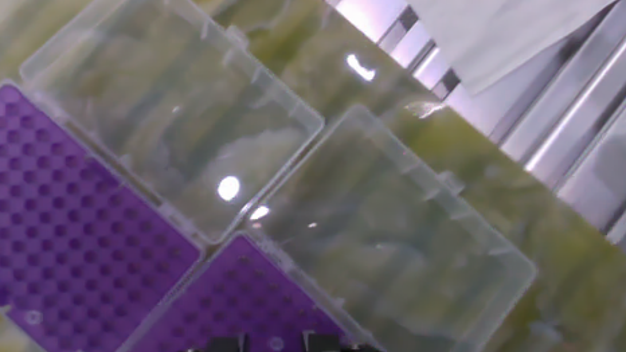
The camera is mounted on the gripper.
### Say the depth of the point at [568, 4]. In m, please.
0.338 metres

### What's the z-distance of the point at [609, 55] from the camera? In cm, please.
34.2 centimetres

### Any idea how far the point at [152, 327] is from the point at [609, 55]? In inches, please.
11.0 inches

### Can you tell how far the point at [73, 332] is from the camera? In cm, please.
26.5 centimetres

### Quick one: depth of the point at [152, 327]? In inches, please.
10.5 inches

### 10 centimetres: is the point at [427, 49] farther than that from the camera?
Yes

